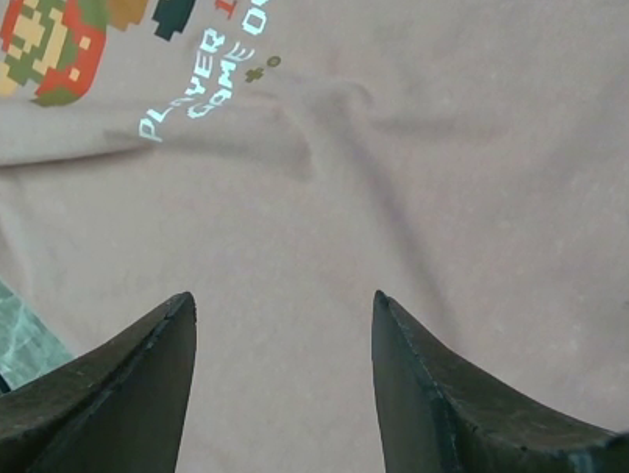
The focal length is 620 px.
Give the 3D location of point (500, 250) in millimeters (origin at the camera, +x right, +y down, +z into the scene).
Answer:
(78, 6, 261)

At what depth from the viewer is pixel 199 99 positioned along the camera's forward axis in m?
0.33

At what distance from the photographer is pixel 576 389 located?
24.7 cm

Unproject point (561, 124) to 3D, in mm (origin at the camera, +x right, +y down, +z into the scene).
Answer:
(100, -45, 249)

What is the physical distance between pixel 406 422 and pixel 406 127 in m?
0.20

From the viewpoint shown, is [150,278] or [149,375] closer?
[149,375]

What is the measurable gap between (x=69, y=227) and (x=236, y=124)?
0.450 feet

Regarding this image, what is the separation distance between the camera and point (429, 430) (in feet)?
0.26

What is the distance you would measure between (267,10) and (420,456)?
27.0 centimetres

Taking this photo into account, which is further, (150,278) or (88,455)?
(150,278)

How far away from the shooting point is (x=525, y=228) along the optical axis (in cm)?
25.6

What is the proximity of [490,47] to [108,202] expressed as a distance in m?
0.23

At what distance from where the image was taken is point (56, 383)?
91 millimetres

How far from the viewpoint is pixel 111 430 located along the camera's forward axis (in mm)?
86

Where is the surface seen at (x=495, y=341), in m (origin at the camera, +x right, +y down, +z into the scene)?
(0.077, 0.044, 0.261)

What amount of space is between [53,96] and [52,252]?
0.10 metres

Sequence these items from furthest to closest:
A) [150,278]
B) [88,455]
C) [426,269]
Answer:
[150,278]
[426,269]
[88,455]

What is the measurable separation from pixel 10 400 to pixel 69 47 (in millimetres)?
340

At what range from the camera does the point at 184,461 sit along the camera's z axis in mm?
337

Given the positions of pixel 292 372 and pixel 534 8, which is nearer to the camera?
pixel 534 8

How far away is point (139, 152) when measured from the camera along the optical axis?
0.35 metres

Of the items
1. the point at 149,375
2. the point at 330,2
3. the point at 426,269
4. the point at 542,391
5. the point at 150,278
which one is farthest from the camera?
the point at 150,278

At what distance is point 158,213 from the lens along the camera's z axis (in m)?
0.34
